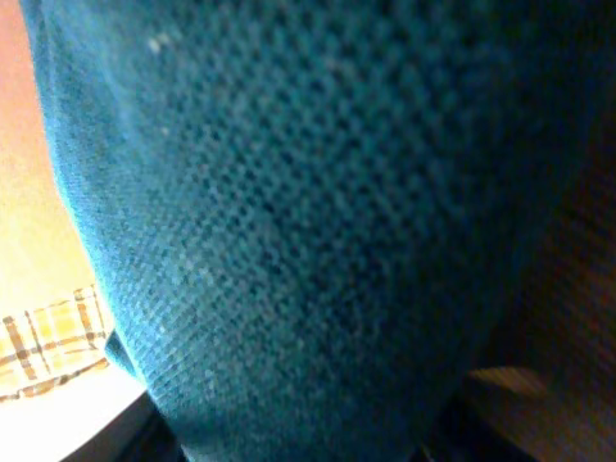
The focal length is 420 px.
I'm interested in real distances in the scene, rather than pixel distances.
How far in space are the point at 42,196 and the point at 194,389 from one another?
15.33 inches

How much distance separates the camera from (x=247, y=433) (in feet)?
0.22

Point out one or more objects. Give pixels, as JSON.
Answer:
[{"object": "plaid cloth", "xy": [5, 347]}]

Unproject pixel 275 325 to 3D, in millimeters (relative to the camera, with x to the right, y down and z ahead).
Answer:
(-5, 14, 61)

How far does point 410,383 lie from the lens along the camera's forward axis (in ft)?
0.20

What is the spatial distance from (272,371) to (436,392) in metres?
0.03

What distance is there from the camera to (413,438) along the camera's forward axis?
69mm

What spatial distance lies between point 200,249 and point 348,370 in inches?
1.11

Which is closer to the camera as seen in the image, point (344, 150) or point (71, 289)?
point (344, 150)

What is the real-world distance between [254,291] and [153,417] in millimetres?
29

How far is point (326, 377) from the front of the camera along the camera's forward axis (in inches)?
2.42

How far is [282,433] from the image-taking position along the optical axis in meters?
0.07

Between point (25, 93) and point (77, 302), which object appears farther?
point (77, 302)

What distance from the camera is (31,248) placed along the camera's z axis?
40.1 cm

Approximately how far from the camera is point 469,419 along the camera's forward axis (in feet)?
0.21

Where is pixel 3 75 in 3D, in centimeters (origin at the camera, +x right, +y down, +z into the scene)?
(-23.2, -11.9, 31.2)

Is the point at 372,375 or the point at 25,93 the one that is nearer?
the point at 372,375

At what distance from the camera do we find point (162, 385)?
0.07 meters
